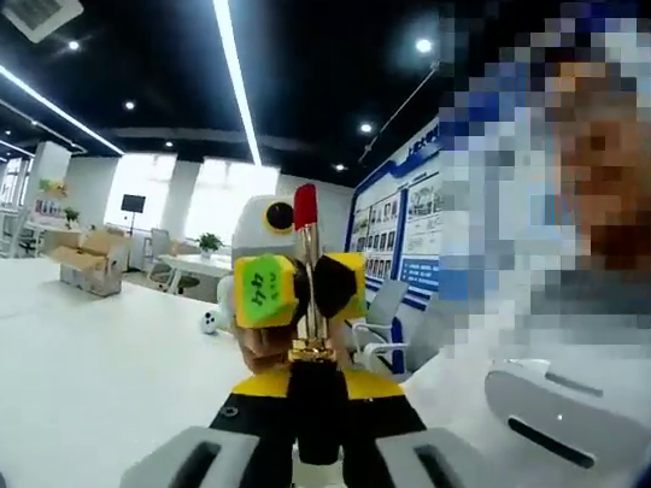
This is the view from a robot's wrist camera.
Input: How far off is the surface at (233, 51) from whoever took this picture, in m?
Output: 1.66 meters
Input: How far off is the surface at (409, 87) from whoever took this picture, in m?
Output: 2.43 meters
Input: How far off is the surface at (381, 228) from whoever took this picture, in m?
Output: 3.45 meters
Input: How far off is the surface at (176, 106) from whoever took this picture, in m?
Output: 3.06 meters
